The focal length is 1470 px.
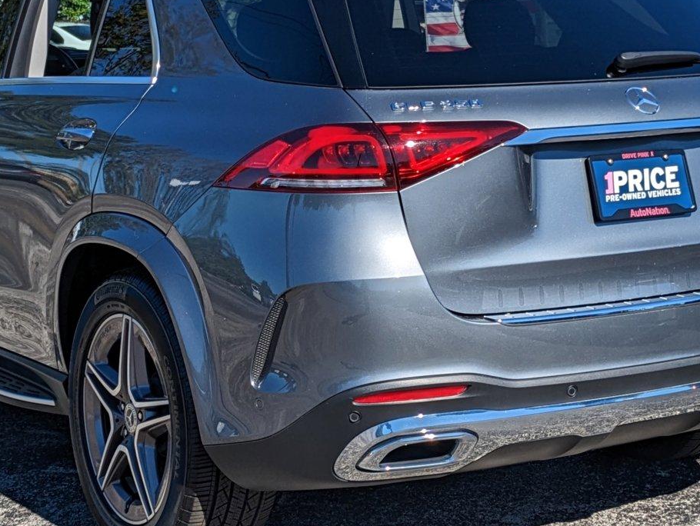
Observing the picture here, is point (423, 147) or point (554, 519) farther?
point (554, 519)

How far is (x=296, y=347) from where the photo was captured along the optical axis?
342cm

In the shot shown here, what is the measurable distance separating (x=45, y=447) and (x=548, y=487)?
1.77 m

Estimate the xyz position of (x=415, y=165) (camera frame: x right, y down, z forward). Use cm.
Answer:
(15, -23, 341)

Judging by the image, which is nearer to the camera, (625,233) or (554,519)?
(625,233)

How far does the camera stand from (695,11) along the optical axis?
403 cm

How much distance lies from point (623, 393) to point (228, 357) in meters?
0.96

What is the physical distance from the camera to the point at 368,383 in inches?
133

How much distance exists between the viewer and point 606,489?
4.68 metres

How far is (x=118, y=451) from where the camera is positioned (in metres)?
4.13

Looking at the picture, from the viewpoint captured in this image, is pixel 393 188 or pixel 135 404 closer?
pixel 393 188

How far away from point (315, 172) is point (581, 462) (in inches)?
78.8

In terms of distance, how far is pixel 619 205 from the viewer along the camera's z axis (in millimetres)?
3571

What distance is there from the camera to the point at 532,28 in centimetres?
368

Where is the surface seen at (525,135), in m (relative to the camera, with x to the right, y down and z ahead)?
(0.42, -0.30, 3.47)

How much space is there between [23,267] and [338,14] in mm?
1471

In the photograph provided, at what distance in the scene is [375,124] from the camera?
11.1 feet

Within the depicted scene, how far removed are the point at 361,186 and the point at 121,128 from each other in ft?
3.04

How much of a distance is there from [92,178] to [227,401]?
2.80 feet

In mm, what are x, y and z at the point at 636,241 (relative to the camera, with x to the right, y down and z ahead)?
(696, -54, 3587)

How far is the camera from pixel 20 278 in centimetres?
449
